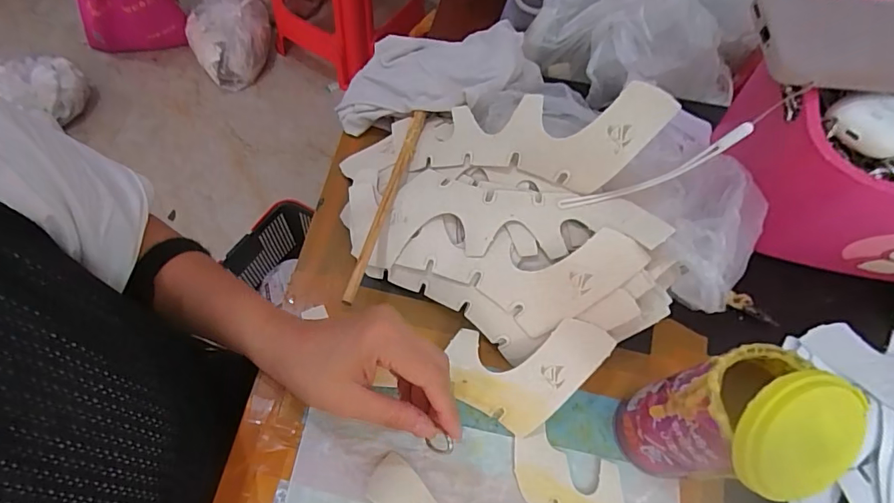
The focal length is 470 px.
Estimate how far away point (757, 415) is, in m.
0.251
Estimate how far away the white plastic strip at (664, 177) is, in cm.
34.8
